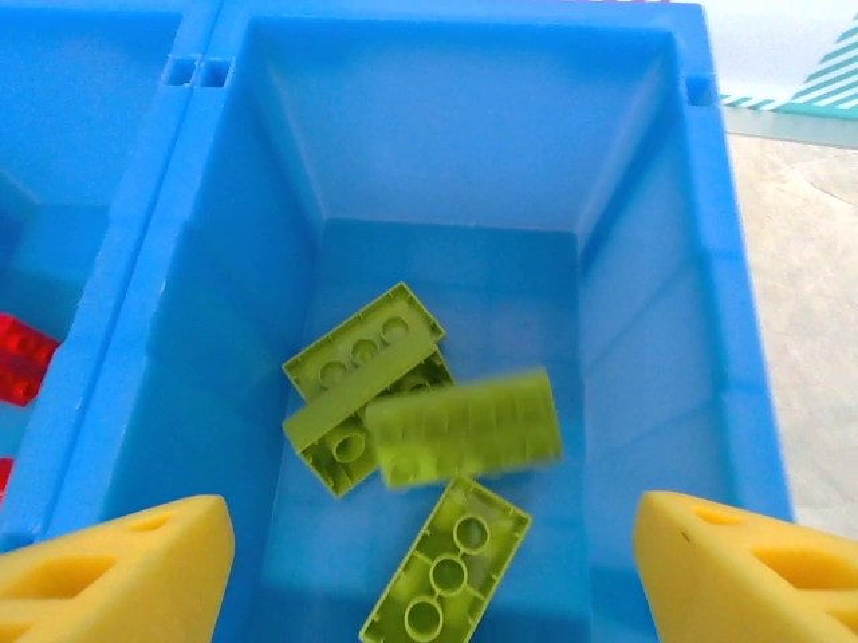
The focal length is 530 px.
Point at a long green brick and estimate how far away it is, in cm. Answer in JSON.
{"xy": [326, 432], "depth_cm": 19.2}
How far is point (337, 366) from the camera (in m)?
0.21
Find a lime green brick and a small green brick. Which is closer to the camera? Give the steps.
Lime green brick: at (397, 314), depth: about 21.4 cm
Small green brick: at (448, 576), depth: about 17.9 cm
Comparison: 17.9 < 21.4
Answer: small green brick
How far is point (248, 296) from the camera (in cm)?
17.7
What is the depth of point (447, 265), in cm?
25.0
